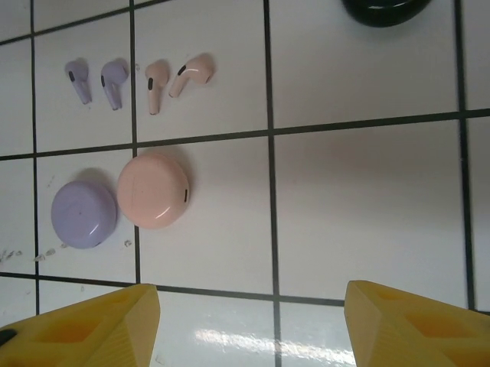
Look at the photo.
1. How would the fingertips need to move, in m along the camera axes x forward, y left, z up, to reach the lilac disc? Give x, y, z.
(0.113, 0.112, 0.018)
